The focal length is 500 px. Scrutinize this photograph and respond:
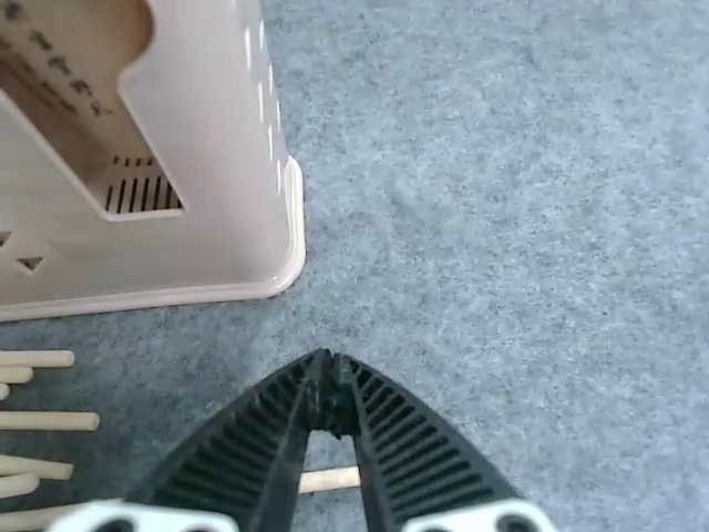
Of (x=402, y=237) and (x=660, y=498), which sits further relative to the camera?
(x=402, y=237)

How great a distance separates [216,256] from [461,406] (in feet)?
0.31

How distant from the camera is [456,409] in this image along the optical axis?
16.8 cm

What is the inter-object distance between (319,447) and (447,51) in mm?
202

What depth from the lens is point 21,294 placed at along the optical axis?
0.17m

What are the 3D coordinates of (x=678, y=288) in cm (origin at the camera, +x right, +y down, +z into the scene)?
(11.9, 0.8, 19.1)

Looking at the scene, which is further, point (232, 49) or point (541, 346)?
point (541, 346)

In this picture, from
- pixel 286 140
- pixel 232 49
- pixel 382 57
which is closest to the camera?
pixel 232 49

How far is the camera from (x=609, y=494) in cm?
15.6

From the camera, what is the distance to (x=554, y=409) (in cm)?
16.9

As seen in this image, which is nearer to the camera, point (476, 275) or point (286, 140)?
point (476, 275)

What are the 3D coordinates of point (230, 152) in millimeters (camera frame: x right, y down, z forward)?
(-34, -28, 124)

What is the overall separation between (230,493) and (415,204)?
15.0 centimetres

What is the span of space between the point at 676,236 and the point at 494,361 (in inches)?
3.76

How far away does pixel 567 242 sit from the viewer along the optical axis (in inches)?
7.91

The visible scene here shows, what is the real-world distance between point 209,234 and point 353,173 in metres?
0.09

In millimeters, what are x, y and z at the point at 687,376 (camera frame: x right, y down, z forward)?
(112, 38, 175)

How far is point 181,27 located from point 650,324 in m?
0.18

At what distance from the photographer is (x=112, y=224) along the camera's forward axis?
0.465 feet

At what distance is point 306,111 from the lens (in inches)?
9.31

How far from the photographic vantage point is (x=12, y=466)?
0.510 ft

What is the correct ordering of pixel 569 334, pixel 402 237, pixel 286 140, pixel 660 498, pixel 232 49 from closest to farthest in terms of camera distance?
pixel 232 49 < pixel 660 498 < pixel 569 334 < pixel 402 237 < pixel 286 140

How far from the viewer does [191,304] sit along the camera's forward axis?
0.19 m
